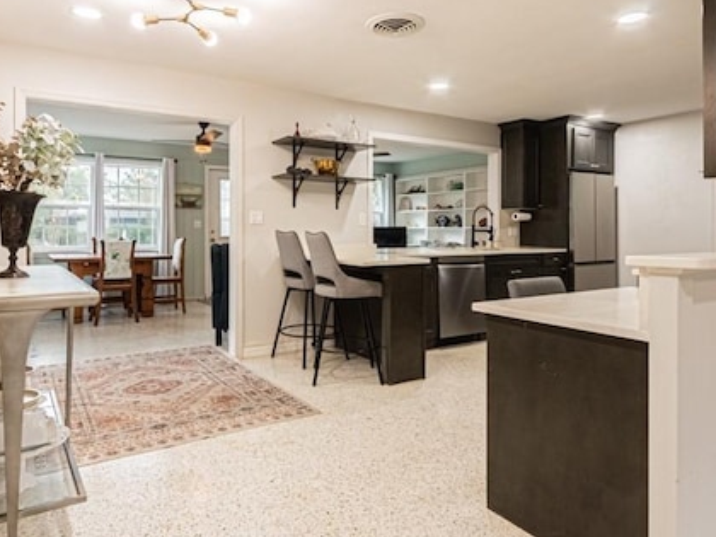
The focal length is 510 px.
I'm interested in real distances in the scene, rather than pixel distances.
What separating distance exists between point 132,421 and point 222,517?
46.0 inches

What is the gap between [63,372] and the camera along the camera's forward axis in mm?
3808

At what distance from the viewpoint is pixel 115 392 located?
10.8 ft

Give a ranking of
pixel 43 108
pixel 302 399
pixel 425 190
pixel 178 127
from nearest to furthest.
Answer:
pixel 302 399 < pixel 43 108 < pixel 178 127 < pixel 425 190

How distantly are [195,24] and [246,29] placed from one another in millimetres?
303

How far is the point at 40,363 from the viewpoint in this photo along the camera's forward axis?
13.1 ft

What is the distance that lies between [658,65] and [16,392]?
4295mm

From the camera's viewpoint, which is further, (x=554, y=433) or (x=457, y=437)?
(x=457, y=437)

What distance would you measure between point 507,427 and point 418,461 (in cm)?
64

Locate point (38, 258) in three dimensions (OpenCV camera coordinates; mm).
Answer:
(-3959, -133, 6260)

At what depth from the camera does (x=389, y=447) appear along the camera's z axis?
2.53m

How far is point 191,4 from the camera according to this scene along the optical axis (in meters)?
2.46

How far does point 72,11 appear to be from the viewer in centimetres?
275

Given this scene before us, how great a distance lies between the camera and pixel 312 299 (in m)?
4.35

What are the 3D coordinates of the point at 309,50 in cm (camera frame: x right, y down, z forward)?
(-33, -146, 335)

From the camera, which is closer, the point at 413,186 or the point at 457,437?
the point at 457,437

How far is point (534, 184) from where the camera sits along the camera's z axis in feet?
18.4

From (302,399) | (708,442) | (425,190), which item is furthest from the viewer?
(425,190)

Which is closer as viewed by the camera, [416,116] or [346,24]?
[346,24]

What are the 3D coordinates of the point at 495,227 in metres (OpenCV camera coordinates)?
(1.55, -0.47, 5.83)

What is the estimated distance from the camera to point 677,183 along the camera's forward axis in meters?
5.44

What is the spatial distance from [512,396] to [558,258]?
13.1ft

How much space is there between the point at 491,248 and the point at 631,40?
9.01ft
